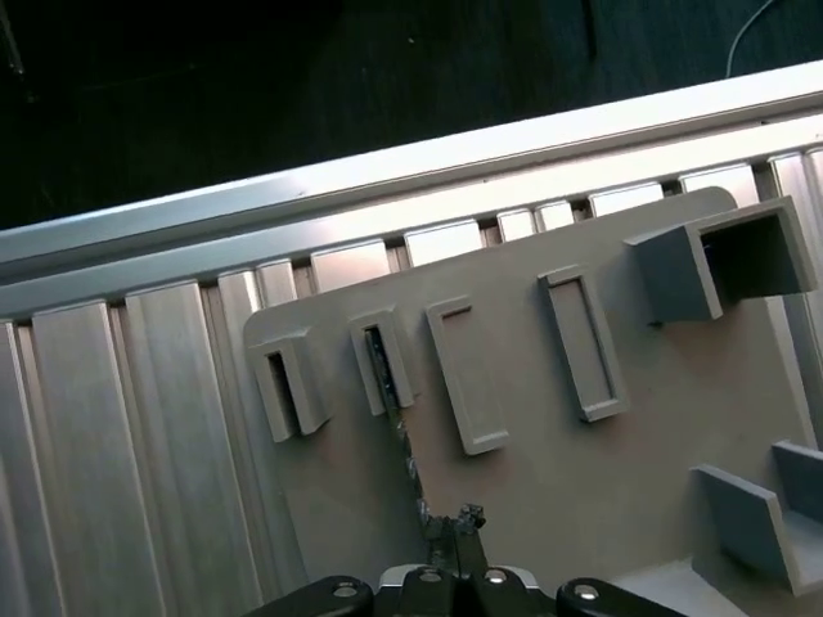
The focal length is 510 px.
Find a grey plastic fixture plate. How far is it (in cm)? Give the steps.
Pixel: (563, 404)
Edges: (268, 414), (794, 401)
Apparent size = sqrt((794 - 268)^2 + (414 - 401)^2) = 526 px
Real size ≈ 20.7 cm
Depth = focal length * real size / apparent size = 510 * 20.7 / 526 = 20.1 cm
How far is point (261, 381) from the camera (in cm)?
17.8
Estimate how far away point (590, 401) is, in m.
0.19
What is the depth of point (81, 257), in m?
0.21
